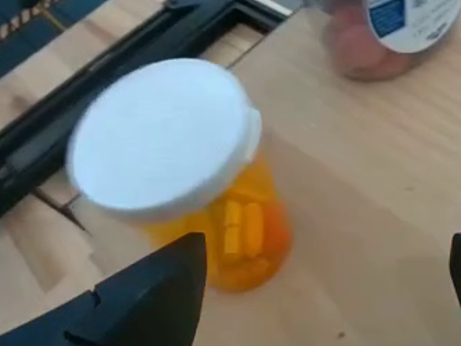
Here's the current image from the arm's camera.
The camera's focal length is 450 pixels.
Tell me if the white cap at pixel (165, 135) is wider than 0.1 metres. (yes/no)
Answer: No
